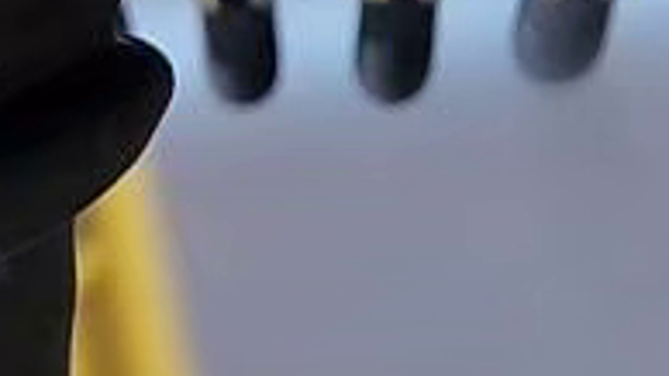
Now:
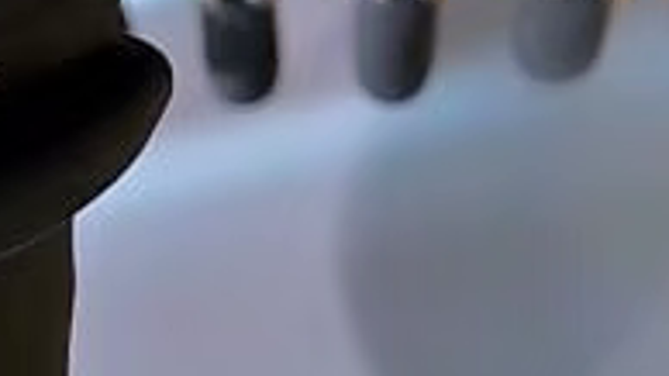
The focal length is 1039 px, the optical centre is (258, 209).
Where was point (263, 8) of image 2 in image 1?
on the gripper
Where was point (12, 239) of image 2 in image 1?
on the gripper
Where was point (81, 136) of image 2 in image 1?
on the gripper
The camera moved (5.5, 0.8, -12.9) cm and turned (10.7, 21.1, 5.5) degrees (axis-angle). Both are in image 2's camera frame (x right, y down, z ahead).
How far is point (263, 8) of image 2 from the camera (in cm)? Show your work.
Match in image 1: it moves with the camera, so can't triangulate
Depth by eye ≈ 17.8 cm
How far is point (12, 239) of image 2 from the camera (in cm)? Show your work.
Match in image 1: it moves with the camera, so can't triangulate
Depth by eye ≈ 6.7 cm
